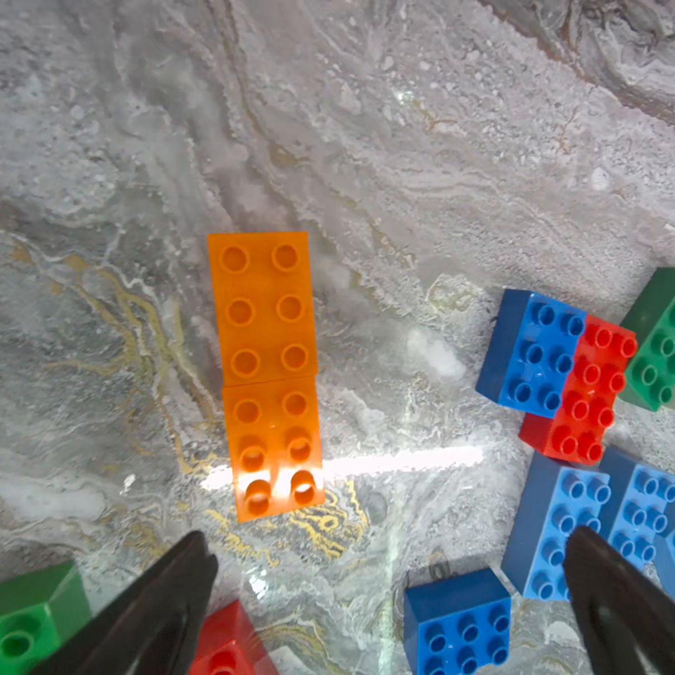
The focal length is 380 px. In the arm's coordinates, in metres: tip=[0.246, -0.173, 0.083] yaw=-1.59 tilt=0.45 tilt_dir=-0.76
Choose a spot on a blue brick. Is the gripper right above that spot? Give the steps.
Blue brick: at (527, 367)
Going straight down, the gripper lands at: (338, 434)
Offset right in the image: about 0.079 m
Offset up in the image: about 0.027 m
Image right, in the arm's axes = (cos(yaw), sin(yaw)) = (cos(-1.59), sin(-1.59)) = (-0.019, -1.000)
Image up, in the arm's axes = (-sin(yaw), cos(yaw)) = (1.000, -0.019)
Move = offset right * image right + offset up * image up = 0.079 * (-0.019, -1.000) + 0.027 * (1.000, -0.019) = (0.025, -0.080) m
Target = tip + move = (0.246, -0.173) + (0.025, -0.080) = (0.271, -0.253) m
Distance to move = sqrt(0.025^2 + (-0.080)^2) = 0.084 m
Lined up (within 0.02 m)? 0.084 >= 0.02, so no
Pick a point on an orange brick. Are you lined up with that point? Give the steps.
Orange brick: at (261, 268)
Going straight down, the gripper lands at: (338, 434)
Offset right in the image: about -0.028 m
Offset up in the image: about 0.065 m
Image right, in the arm's axes = (cos(yaw), sin(yaw)) = (cos(-1.59), sin(-1.59)) = (-0.019, -1.000)
Image up, in the arm's axes = (-sin(yaw), cos(yaw)) = (1.000, -0.019)
Move = offset right * image right + offset up * image up = -0.028 * (-0.019, -1.000) + 0.065 * (1.000, -0.019) = (0.066, 0.027) m
Target = tip + move = (0.246, -0.173) + (0.066, 0.027) = (0.312, -0.146) m
Distance to move = sqrt(0.066^2 + 0.027^2) = 0.071 m
Lined up (within 0.02 m)? 0.071 >= 0.02, so no
